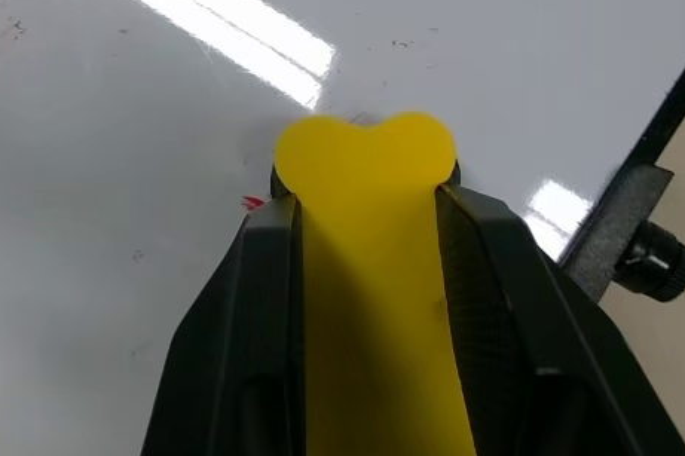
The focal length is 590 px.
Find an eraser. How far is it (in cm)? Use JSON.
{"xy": [367, 250], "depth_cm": 10.0}
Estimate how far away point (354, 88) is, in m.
0.13
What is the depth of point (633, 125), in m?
0.12
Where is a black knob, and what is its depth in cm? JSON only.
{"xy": [653, 259], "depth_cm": 11.5}
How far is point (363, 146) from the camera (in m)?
0.10
